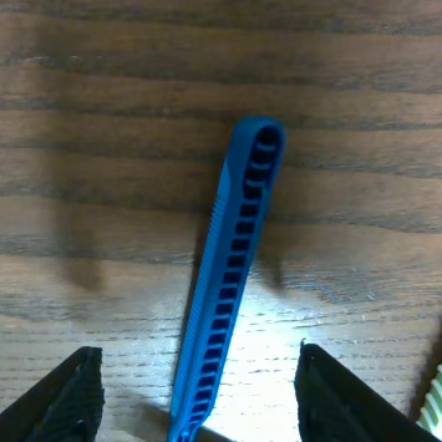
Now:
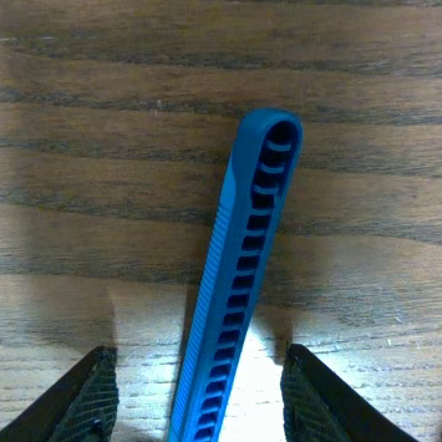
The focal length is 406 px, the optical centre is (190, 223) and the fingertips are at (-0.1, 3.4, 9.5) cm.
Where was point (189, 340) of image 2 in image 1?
[191, 314]
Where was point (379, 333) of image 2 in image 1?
[354, 309]
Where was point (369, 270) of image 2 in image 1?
[344, 254]
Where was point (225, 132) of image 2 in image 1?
[221, 136]
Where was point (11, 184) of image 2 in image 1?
[40, 179]
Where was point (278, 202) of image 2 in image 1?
[265, 193]
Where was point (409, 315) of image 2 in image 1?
[379, 294]
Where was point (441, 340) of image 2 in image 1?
[407, 316]
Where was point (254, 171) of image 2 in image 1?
[245, 167]
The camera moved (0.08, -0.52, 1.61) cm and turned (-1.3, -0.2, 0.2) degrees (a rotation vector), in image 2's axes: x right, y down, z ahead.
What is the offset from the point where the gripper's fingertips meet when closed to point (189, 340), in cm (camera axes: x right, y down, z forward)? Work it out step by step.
In image 1: (191, 314)
Lens distortion: small
Without the rotation = (191, 314) rotated by (1.3, 0.2, -0.2) degrees = (193, 304)
Disparity in y = 304 - 340 = -36 px
Pixels from centre = 304 - 223 = 81 px
Depth = (focal length * move down - pixels from centre * move ahead) / disparity = (406 * (-0.52) - 81 * 1.61) / (-36) = (-211.12 - 130.41) / (-36) = -341.53 / (-36) = 9.5 cm
Right of the camera = (x - centre x) * depth / focal length = (189 - 190) * 9.5 / 406 = 0.0 cm
Down from the camera = (y - centre y) * depth / focal length = (340 - 223) * 9.5 / 406 = 2.7 cm
From the fingertips = (right, down, depth) - fingertips = (0.0, 2.7, 9.5) - (-0.1, 3.4, 9.5) = (0.1, -0.7, 0.0) cm
Is that point where the fingertips would close? yes
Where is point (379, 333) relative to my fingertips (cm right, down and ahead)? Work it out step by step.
In image 1: (354, 309)
Lens distortion: small
Without the rotation = (354, 309) rotated by (1.3, 0.2, -0.2) degrees = (355, 299)
Disparity in y = 299 - 333 = -34 px
Pixels from centre = 299 - 223 = 76 px
Depth = (focal length * move down - pixels from centre * move ahead) / disparity = (406 * (-0.52) - 76 * 1.61) / (-34) = (-211.12 - 122.36) / (-34) = -333.48 / (-34) = 9.8 cm
Right of the camera = (x - centre x) * depth / focal length = (379 - 190) * 9.8 / 406 = 4.6 cm
Down from the camera = (y - centre y) * depth / focal length = (333 - 223) * 9.8 / 406 = 2.7 cm
From the fingertips = (right, down, depth) - fingertips = (4.6, 2.7, 9.8) - (-0.1, 3.4, 9.5) = (4.7, -0.7, 0.3) cm
Is that point where the fingertips would close? maybe
